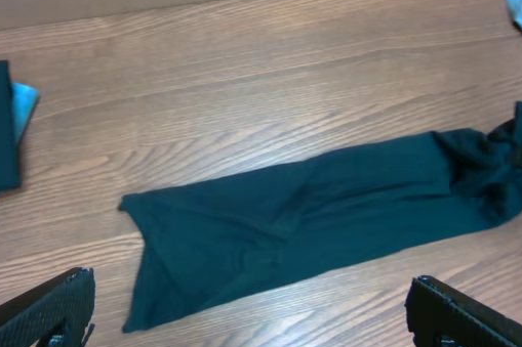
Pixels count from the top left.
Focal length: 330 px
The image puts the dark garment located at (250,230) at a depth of 18.7 in.
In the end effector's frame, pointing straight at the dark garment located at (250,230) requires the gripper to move down.
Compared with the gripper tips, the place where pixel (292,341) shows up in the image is lower.
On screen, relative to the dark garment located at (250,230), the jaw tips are lower.
